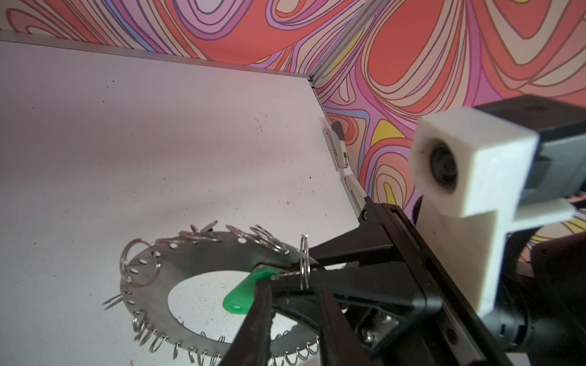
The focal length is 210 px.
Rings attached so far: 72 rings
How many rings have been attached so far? 72 rings
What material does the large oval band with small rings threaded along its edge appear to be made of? Metal
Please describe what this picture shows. A black gripper is positioned over a white surface beside a silver oval band lined with small metal rings, with a bright green item near the gripper's fingers and a colourful swirling pattern in the background.
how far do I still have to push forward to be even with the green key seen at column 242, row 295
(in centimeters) 1.6 centimeters.
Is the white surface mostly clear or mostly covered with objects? Mostly clear
